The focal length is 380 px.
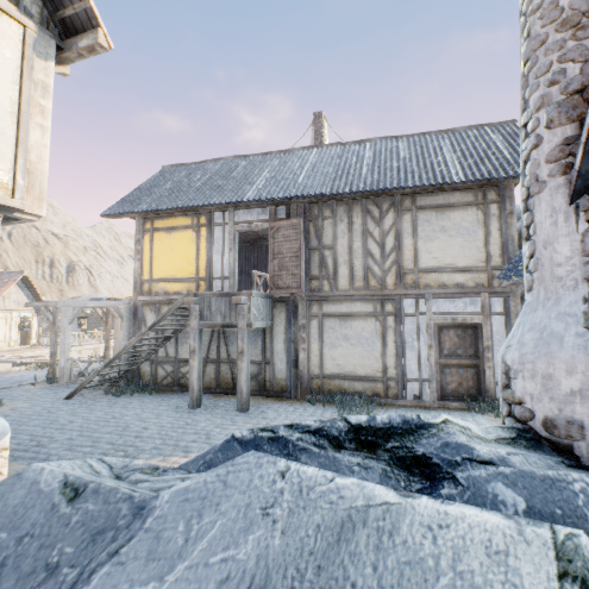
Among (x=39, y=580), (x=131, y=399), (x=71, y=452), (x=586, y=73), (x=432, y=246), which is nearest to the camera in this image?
(x=39, y=580)

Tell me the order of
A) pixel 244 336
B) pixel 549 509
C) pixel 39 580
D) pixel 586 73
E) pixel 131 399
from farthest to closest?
1. pixel 131 399
2. pixel 244 336
3. pixel 586 73
4. pixel 549 509
5. pixel 39 580

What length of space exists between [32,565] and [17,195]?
5485 mm

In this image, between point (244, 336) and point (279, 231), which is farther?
point (279, 231)

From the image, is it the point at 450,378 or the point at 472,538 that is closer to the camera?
the point at 472,538

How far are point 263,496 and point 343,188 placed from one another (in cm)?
992

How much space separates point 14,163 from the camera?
18.1 ft

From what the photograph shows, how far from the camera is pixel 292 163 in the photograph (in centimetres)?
1335

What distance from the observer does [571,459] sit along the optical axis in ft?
8.81

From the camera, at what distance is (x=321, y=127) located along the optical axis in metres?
17.8

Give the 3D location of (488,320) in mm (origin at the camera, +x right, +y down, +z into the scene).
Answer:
(5001, 638, 9980)

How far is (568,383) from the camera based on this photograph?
2.67 meters

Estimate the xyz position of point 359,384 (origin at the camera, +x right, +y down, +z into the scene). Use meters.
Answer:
(1.82, 2.49, 10.83)

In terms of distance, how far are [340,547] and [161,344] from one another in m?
11.6

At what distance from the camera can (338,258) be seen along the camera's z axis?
11157mm

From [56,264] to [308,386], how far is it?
8041cm

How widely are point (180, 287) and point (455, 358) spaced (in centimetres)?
857

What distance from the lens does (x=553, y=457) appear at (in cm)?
269

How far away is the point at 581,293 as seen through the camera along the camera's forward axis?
279 centimetres

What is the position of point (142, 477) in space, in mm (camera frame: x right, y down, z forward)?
(-1069, 1271, 2710)

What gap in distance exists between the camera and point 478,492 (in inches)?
96.3

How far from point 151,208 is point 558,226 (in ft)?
38.8

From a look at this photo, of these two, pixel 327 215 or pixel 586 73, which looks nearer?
pixel 586 73
